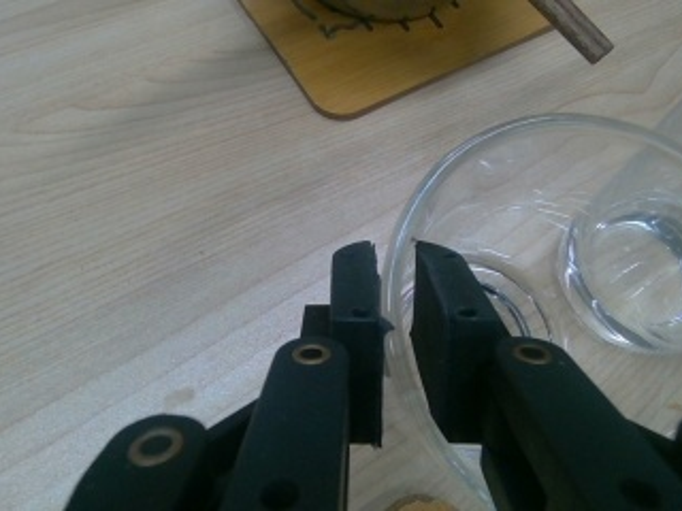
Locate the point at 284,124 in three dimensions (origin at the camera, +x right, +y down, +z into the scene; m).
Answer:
(-0.023, -0.053, 0.189)

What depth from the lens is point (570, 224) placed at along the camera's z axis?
0.17 m

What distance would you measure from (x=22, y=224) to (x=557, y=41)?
24.1 cm

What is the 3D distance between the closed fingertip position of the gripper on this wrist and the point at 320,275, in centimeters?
5.6

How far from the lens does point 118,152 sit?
0.586ft

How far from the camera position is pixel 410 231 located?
0.546ft

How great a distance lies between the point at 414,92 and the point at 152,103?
0.11 m

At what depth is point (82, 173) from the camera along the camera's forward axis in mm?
174

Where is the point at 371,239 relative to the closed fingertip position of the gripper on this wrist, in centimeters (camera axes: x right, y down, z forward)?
(0.1, -1.3, 5.9)

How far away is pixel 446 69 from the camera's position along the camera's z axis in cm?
20.2

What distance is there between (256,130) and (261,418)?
14.7cm

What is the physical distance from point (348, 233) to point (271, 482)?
12.8 centimetres

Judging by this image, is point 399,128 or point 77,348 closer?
point 77,348

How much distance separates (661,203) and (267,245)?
154 millimetres

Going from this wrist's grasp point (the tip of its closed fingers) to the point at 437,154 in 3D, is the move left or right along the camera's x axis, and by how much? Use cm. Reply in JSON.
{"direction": "right", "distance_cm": 2.9}

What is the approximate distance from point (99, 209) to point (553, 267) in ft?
0.55

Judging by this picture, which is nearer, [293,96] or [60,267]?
[60,267]

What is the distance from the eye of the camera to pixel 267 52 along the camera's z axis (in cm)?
20.2

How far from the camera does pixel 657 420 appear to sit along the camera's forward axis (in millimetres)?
156

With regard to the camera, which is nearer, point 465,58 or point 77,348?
point 77,348

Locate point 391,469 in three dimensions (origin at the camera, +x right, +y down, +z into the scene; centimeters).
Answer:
(1.6, 6.7, 14.4)

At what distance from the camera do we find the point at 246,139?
18.5 centimetres

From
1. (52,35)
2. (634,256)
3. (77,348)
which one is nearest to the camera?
(77,348)

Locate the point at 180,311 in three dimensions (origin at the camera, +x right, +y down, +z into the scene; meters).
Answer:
(-0.055, 0.019, 0.158)

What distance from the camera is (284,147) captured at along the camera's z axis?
18.5 cm

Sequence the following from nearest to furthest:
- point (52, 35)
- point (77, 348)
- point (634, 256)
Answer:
point (77, 348) → point (634, 256) → point (52, 35)

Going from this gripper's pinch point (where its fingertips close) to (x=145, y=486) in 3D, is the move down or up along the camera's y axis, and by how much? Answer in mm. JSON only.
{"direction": "down", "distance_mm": 18}
